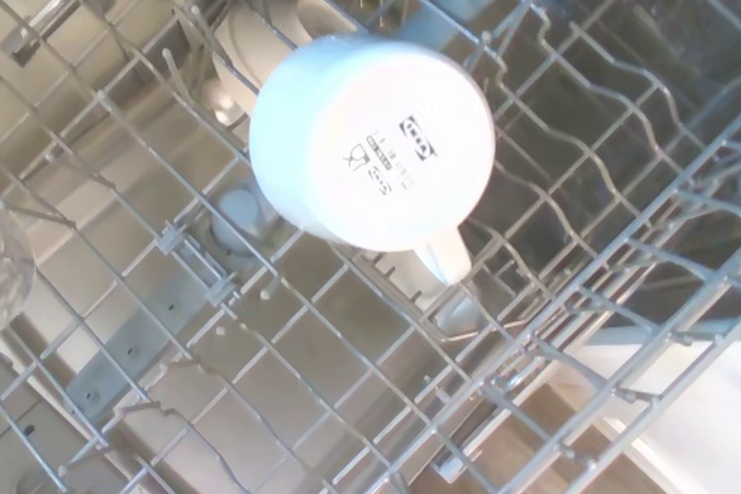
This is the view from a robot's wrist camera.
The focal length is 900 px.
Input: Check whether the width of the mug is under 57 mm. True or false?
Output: false
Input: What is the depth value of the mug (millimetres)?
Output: 370
